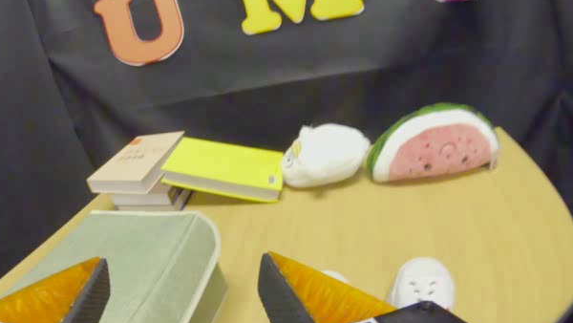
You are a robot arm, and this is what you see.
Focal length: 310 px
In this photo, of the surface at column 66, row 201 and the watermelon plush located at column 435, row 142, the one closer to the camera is the watermelon plush located at column 435, row 142.
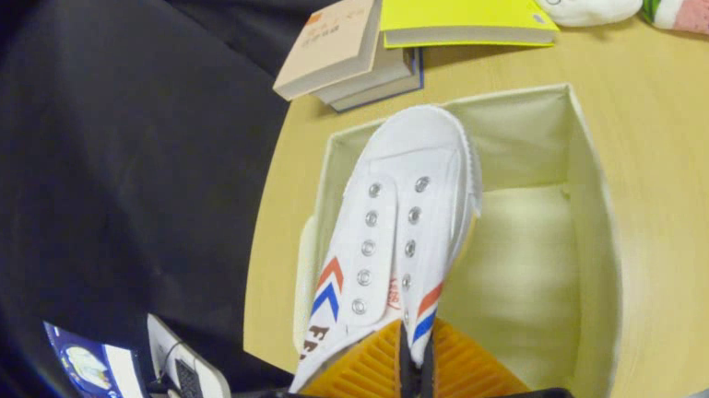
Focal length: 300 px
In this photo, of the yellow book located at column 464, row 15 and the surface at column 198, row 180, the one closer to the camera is the yellow book located at column 464, row 15.
